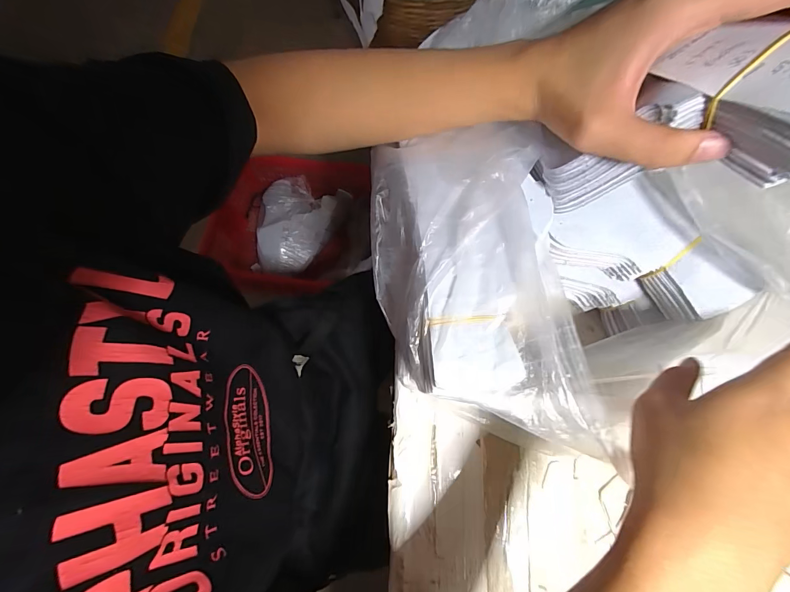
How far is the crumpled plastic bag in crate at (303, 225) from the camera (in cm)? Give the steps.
Endpoints: (299, 176), (299, 272)
Physical span ≈ 31.7 cm
Span in pixels = 272 − 176 = 96 px
Focal length ≈ 360 px
Depth = focal length × physical span / span in pixels = 360 × 31.7 / 96 = 118.9 cm
